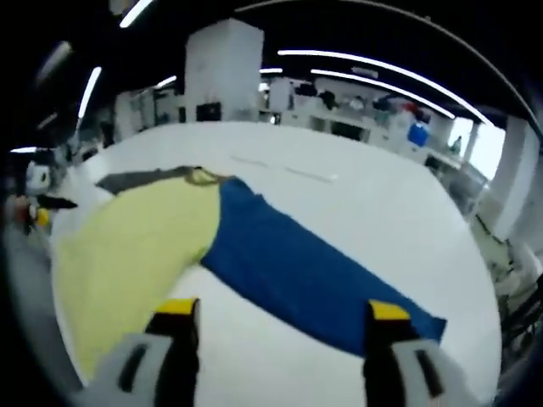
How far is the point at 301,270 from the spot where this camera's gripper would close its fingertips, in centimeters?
7.5

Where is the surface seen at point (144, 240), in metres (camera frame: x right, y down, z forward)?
(-0.204, 0.032, 0.213)

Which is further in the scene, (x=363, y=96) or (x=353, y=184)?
(x=363, y=96)

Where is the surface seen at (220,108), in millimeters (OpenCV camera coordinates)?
(-906, -1694, 2247)

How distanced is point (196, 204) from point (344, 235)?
25.0 cm

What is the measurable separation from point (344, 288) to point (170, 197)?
333 mm

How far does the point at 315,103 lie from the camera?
1.98 m

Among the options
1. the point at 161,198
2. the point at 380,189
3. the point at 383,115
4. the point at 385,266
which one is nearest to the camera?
the point at 385,266

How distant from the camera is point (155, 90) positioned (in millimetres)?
3441

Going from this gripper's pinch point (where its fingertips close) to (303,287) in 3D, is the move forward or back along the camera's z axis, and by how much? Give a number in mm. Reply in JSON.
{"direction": "forward", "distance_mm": 56}

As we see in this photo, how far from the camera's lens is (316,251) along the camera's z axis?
22.6 cm

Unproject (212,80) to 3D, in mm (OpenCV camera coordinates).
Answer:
(-1050, -2195, 2022)

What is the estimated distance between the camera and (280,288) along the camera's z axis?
180 mm

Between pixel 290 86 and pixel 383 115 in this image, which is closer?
pixel 290 86

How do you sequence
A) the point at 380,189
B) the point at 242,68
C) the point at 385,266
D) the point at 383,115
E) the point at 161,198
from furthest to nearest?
the point at 383,115
the point at 242,68
the point at 380,189
the point at 161,198
the point at 385,266

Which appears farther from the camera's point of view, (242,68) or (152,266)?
(242,68)

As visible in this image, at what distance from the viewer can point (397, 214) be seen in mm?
309

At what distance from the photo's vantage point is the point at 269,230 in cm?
25.1

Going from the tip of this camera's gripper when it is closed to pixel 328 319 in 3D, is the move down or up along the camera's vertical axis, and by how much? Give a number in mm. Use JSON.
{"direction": "down", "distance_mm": 45}

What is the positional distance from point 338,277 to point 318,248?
0.166 feet

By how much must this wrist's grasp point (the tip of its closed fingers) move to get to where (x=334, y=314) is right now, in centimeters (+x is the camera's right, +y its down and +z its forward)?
(4.6, 4.2, 3.0)

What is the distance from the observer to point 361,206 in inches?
12.64

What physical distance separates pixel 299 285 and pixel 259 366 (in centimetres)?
9.8

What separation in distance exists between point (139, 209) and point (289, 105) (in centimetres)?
243.1

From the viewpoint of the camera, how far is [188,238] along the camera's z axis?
8.83 inches

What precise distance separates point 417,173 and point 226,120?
8.985ft

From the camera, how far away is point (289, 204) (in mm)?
309
